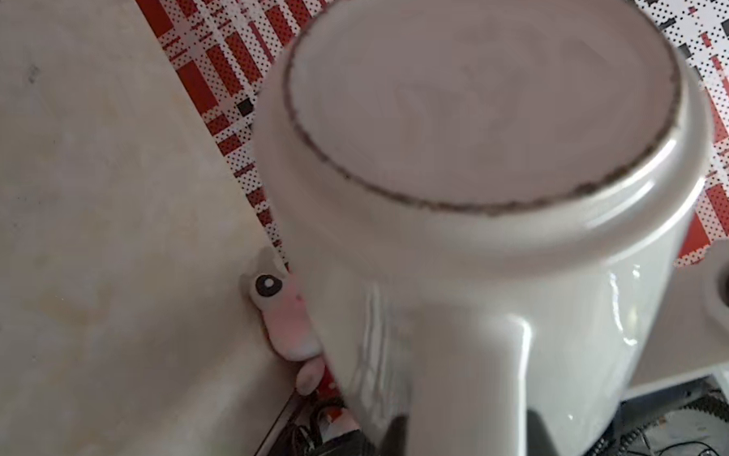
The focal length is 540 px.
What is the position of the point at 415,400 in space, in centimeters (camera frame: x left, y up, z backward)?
(-0.8, -2.1, -7.8)

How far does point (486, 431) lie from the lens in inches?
2.90

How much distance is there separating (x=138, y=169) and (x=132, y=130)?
0.141 feet

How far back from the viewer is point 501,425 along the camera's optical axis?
2.91 inches

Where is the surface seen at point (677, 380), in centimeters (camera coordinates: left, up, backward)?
(-10.8, -4.9, -18.2)

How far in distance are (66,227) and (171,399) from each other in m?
0.165

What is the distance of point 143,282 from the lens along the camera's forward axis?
0.568 m

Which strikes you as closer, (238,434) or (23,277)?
(23,277)

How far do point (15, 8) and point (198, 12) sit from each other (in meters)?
0.245

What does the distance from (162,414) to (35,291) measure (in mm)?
141

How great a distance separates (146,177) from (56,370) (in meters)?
0.206

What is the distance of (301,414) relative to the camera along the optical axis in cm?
67.6

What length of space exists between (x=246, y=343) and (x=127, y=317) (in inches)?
5.86

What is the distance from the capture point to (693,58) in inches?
23.88

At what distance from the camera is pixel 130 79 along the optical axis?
2.148ft

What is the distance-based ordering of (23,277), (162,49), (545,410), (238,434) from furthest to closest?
(162,49), (238,434), (23,277), (545,410)

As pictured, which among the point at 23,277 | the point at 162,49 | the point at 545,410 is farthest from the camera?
the point at 162,49

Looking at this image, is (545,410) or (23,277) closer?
(545,410)

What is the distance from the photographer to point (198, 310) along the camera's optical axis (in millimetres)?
615

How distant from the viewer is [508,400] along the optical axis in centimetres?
7.6

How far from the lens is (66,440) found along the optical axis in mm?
462

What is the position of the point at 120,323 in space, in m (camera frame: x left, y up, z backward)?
(0.200, -0.070, -0.533)
